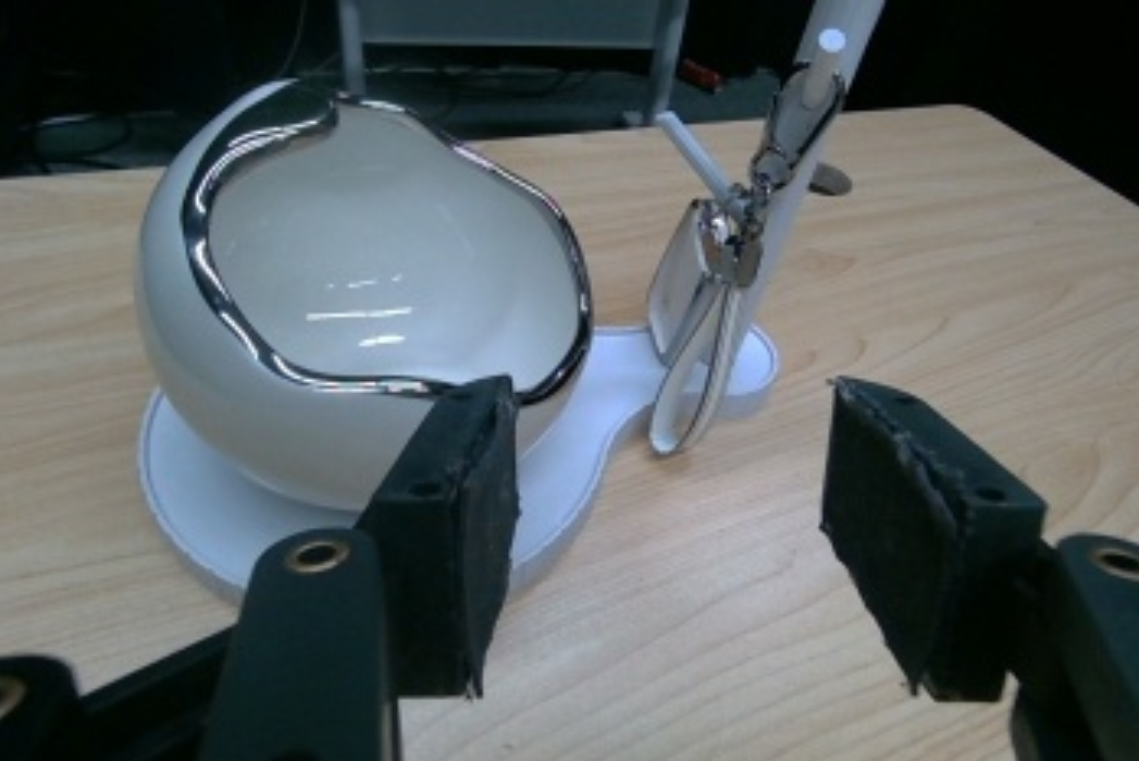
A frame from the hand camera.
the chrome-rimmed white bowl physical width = 12.1 centimetres
